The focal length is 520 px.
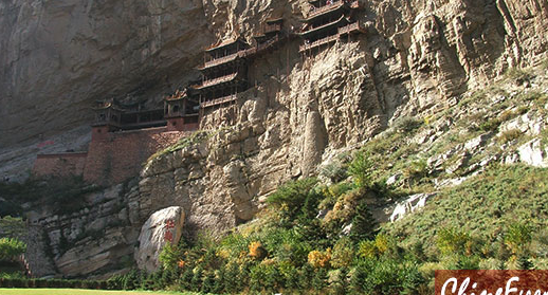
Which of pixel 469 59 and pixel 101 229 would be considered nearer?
pixel 469 59

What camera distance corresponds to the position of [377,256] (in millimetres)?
22687

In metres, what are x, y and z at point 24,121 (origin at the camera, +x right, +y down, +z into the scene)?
(-27.86, -2.96, 57.48)

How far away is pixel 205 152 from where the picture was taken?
42.0 metres

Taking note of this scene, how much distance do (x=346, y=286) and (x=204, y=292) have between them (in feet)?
26.7

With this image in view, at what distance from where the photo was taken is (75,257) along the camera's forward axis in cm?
4040

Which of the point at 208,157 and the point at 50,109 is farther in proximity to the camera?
the point at 50,109

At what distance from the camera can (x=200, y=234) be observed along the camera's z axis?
3928 cm

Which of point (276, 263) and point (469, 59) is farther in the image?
point (469, 59)

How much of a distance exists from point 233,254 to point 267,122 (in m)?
14.7

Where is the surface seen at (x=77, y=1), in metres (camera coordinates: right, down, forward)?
(-21.35, -15.88, 55.98)

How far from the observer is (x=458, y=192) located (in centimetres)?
2524

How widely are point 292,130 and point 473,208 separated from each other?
18.0 meters

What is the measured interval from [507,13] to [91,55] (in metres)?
40.7

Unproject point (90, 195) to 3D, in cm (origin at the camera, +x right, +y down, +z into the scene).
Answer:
(-1587, 412, 4462)

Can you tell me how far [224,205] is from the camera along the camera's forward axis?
130 feet

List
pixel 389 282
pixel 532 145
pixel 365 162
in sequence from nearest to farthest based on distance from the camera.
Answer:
pixel 389 282
pixel 532 145
pixel 365 162

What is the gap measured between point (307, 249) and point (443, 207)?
21.9 ft

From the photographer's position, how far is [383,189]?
92.2 feet

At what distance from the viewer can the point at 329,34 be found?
133 ft

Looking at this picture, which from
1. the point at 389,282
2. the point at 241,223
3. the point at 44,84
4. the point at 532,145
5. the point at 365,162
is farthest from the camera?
the point at 44,84

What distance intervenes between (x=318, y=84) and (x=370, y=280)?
71.2 ft

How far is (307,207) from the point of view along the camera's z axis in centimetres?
2963
